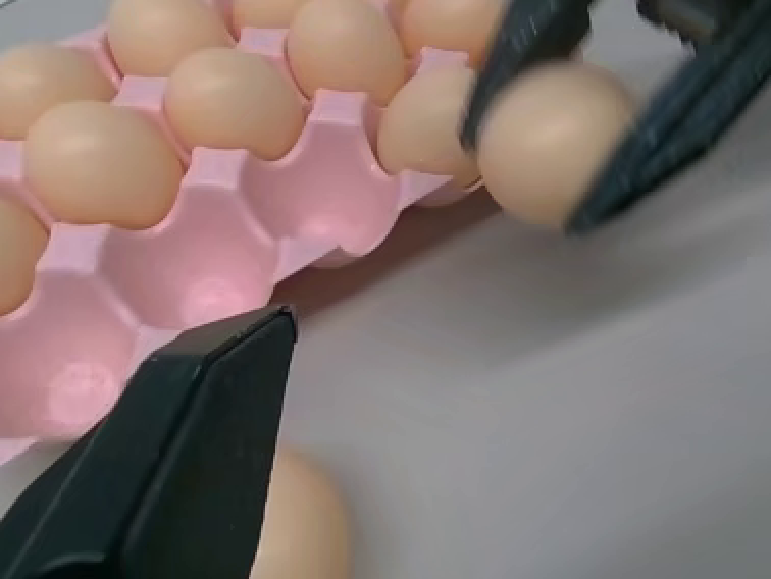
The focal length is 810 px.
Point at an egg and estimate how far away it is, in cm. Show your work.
Pixel: (551, 131)
Edge pixels: (500, 205), (595, 65)
Size in the image = √((595 - 500)² + (205 - 65)²) = 169 px
Physical size ≈ 4.1 cm
Distance = focal length · physical size / size in the image = 810 · 4.1 / 169 = 19.7 cm
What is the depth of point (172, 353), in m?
0.078
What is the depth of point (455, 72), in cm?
25.9
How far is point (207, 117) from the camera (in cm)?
24.3
